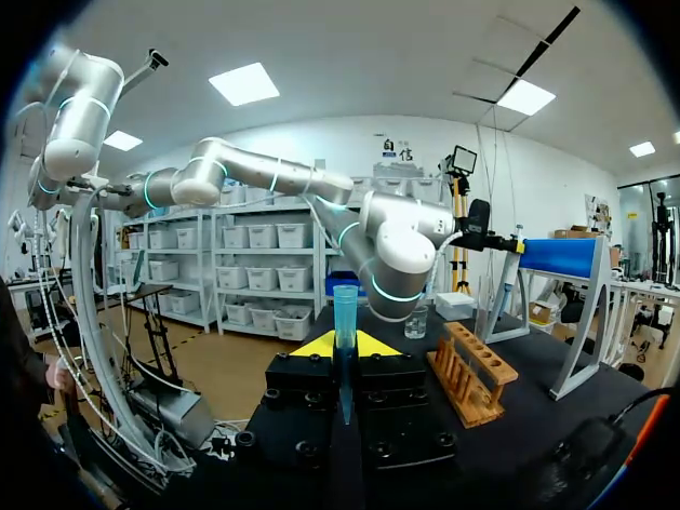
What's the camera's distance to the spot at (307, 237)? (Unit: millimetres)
2224 millimetres
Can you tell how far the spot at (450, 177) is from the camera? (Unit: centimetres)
179.9 centimetres
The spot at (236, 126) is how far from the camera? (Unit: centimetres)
257.4 centimetres
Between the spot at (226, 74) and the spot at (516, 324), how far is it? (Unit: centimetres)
268.4 centimetres
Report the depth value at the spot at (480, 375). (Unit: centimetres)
34.1 centimetres
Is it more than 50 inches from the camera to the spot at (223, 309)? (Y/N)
Y
